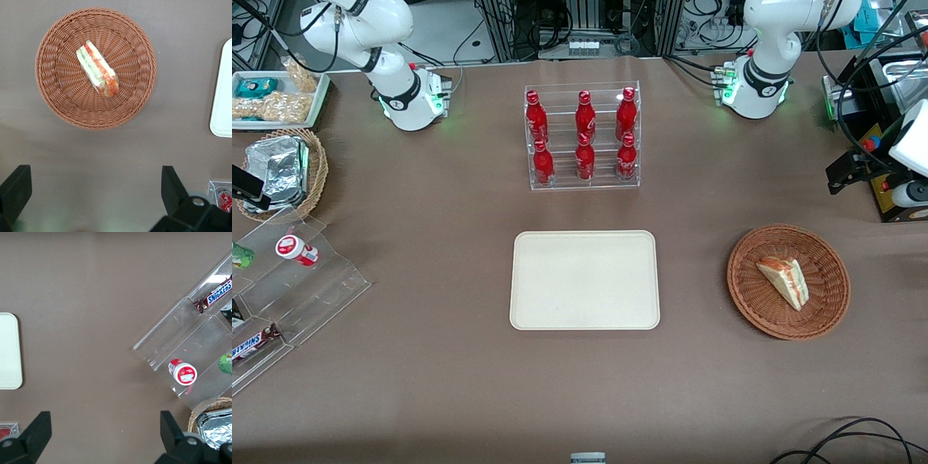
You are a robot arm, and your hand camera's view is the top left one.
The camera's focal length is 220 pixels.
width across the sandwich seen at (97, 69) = 0.050 meters
